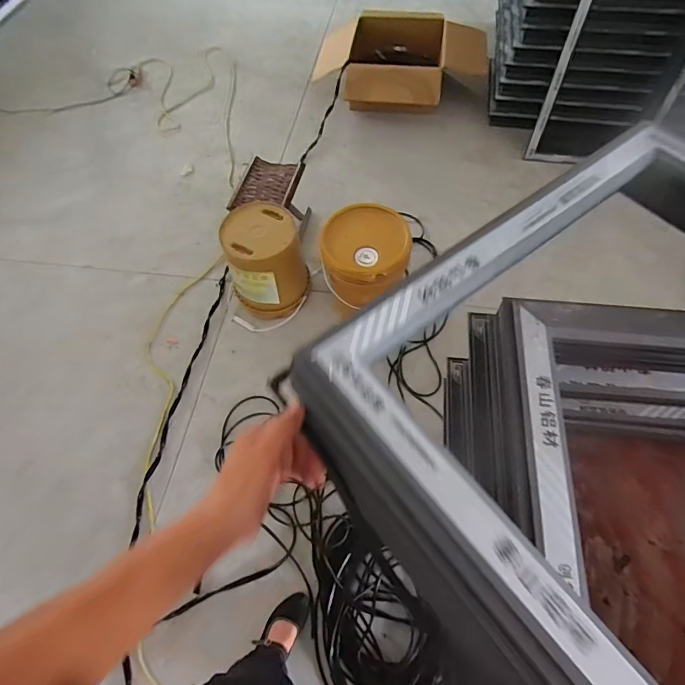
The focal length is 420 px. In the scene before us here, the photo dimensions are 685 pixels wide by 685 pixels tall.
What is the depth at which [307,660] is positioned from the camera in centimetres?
114.8

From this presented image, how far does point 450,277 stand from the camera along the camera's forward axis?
38.0 cm

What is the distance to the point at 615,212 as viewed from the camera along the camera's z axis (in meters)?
1.705

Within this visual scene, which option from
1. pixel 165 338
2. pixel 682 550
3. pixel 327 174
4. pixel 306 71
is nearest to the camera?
pixel 682 550

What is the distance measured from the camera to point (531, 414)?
0.394 m

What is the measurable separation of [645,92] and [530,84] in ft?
1.634

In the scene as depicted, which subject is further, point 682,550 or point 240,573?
point 240,573

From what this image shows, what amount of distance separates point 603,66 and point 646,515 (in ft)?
6.553

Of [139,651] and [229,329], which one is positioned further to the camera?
[229,329]

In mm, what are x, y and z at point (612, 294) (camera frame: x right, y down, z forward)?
(1150, -207, 1779)

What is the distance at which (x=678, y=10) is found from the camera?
1.591 meters

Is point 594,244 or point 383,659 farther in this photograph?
point 594,244

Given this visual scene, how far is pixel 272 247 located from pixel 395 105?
1183mm

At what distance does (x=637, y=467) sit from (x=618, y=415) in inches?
7.87

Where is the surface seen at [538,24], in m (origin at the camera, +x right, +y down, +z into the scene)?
(0.827, -1.337, 1.786)

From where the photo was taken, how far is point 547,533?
34.2cm

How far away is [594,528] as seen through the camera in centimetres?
62.5

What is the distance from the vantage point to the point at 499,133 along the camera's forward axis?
2.163m

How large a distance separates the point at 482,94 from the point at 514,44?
0.231m

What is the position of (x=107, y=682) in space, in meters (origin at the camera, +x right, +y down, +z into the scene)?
(-0.611, 0.884, 1.093)

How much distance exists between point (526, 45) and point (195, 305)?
1.837 meters

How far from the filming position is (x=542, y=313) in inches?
17.52

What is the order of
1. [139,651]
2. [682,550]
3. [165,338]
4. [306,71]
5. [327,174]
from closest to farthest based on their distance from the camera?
1. [682,550]
2. [139,651]
3. [165,338]
4. [327,174]
5. [306,71]
